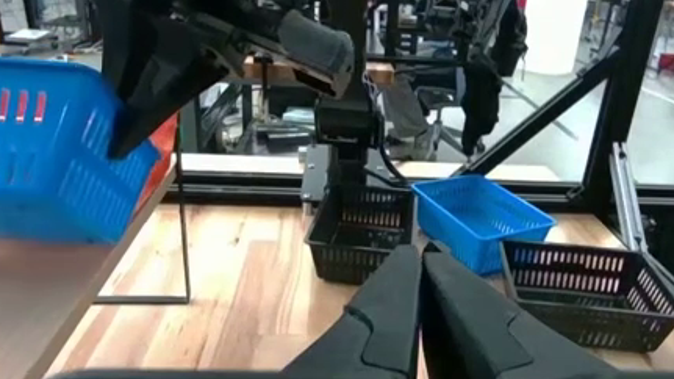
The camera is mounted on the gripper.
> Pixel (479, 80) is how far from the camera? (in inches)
95.8 in
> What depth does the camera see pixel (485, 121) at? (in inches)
99.9 in
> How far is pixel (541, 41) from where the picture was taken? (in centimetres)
462.2 cm
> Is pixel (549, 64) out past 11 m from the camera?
No
